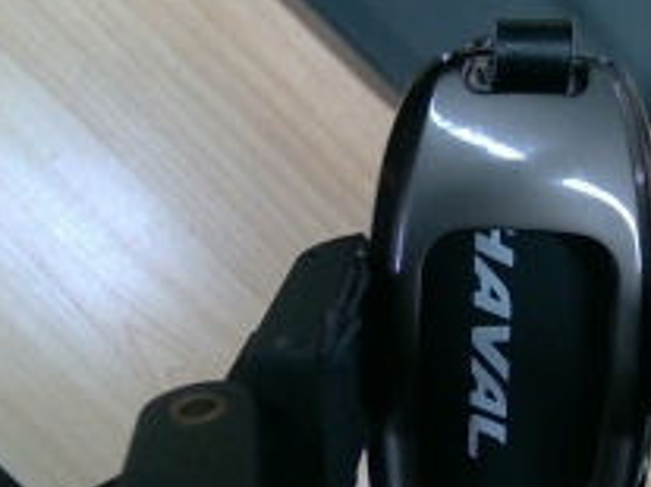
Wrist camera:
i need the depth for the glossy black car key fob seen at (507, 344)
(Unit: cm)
9.0 cm

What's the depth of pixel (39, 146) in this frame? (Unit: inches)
13.3 in

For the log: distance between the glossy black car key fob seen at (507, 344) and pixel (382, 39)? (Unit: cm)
23.0 cm

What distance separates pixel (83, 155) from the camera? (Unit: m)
0.334 m

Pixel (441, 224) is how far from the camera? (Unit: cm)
8.9 cm

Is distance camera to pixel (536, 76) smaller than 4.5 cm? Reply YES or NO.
NO

